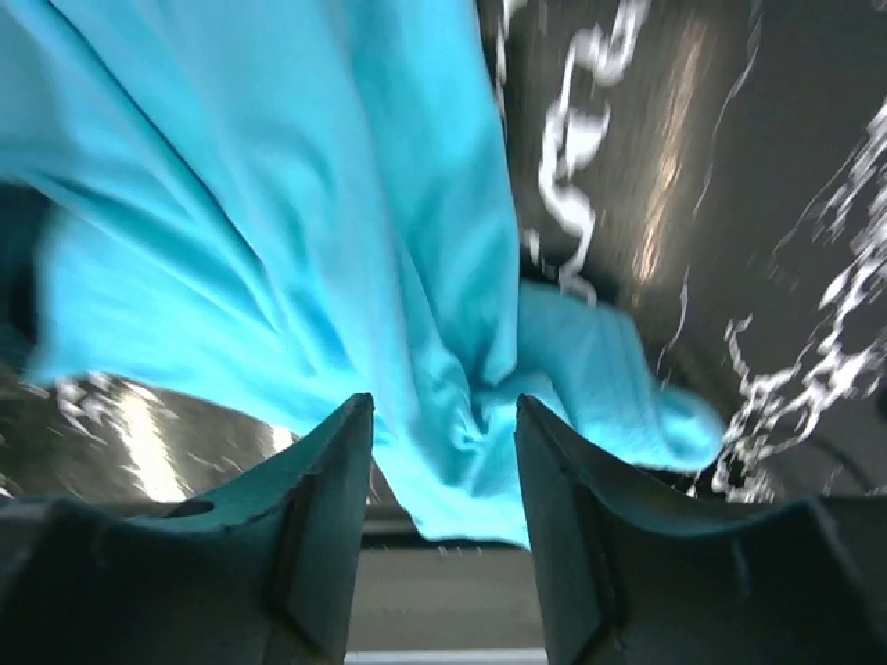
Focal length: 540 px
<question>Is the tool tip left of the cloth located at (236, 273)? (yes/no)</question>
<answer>no</answer>
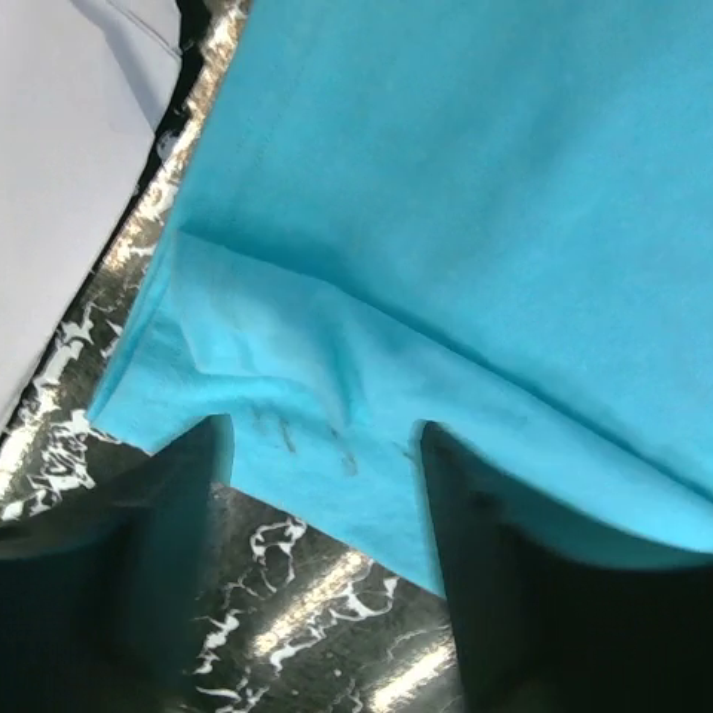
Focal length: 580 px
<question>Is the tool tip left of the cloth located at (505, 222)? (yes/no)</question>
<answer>yes</answer>
